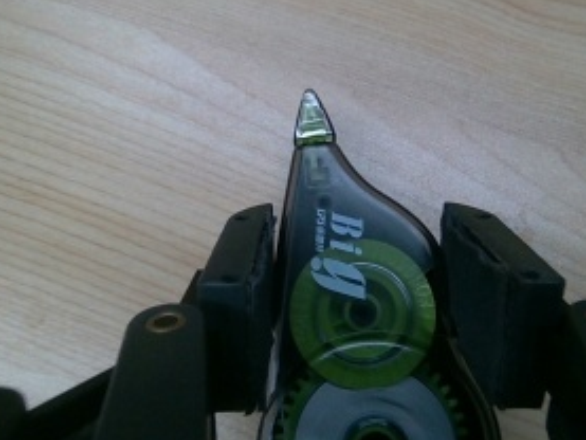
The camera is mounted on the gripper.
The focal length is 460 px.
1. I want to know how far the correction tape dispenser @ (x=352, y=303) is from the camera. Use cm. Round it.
8 centimeters
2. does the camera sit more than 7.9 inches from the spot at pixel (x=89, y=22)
no
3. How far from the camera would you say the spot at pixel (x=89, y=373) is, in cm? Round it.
12 centimeters
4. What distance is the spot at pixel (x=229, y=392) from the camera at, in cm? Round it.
7 centimeters
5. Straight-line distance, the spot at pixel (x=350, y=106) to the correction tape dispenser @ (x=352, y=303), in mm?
65 millimeters
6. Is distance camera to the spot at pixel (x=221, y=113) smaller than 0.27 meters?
yes
